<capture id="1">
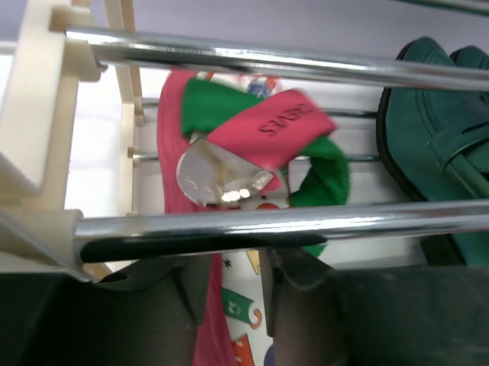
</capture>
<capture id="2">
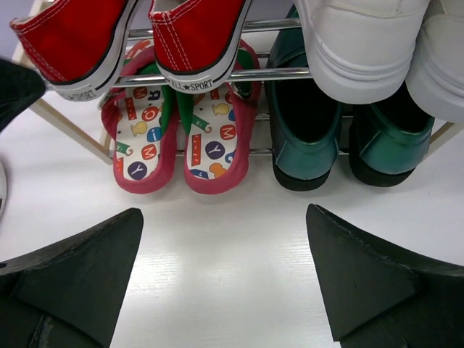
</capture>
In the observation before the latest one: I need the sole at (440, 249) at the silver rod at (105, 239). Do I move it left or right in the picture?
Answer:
left
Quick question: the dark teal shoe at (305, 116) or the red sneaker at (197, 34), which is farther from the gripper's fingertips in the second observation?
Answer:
the dark teal shoe
